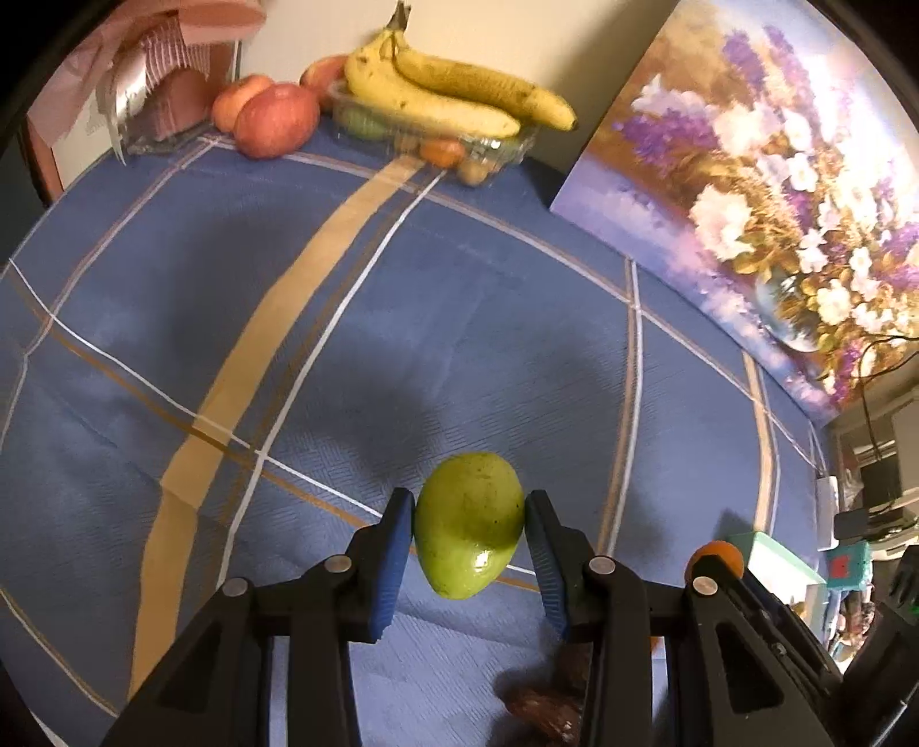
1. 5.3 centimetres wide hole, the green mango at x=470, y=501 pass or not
yep
